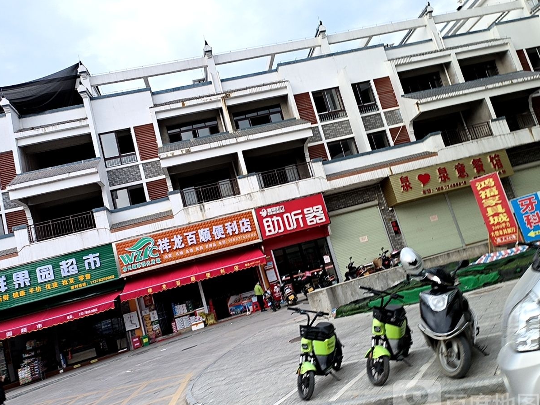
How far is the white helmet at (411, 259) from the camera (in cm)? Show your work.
Edge pixels: (410, 247), (410, 275)
Physical size ≈ 33.2 cm
Size in pixels = 275 - 247 = 28 px
Focal length ≈ 430 px
Distance = focal length × physical size / size in pixels = 430 × 33.2 / 28 = 509.9 cm
